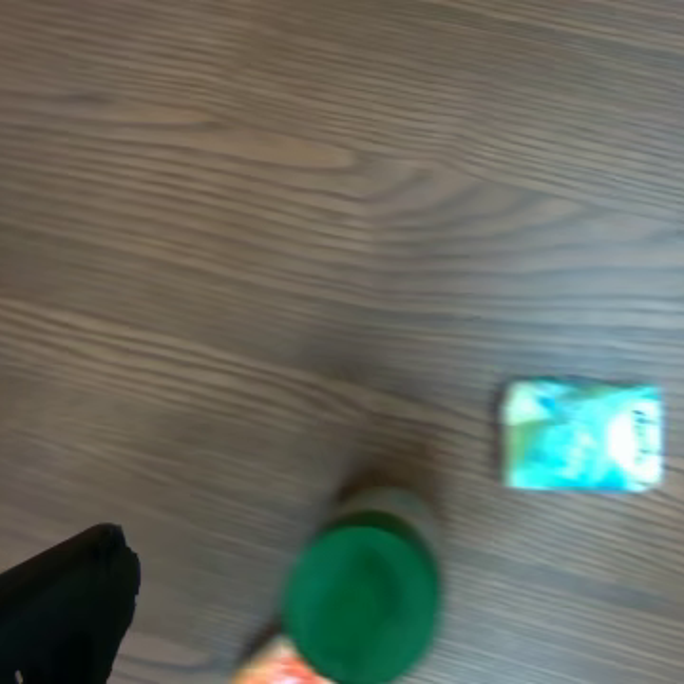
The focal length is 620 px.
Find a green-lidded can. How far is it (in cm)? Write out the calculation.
Location: (363, 591)
Endpoints: (287, 585), (439, 585)
Size in the image = 439 - 287 = 152 px
Actual size: about 6.0 cm
Depth = focal length * actual size / size in the image = 620 * 6.0 / 152 = 24.5 cm
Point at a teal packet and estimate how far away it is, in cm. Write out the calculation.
Location: (578, 426)
Endpoints: (501, 434), (661, 437)
Size in the image = sqrt((661 - 501)^2 + (437 - 434)^2) = 160 px
Actual size: about 7.6 cm
Depth = focal length * actual size / size in the image = 620 * 7.6 / 160 = 29.4 cm
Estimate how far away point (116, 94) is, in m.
0.341
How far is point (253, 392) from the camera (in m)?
0.333
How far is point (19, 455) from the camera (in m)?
0.339
